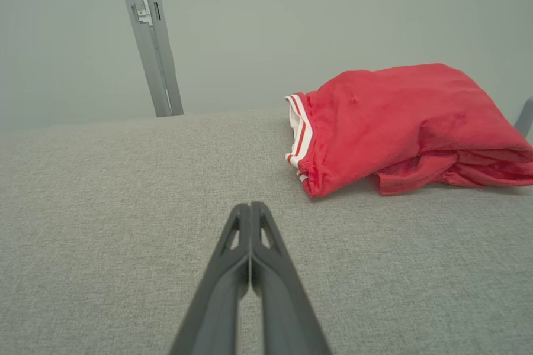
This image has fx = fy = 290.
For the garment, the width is 185 mm.
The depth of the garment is 242 mm.
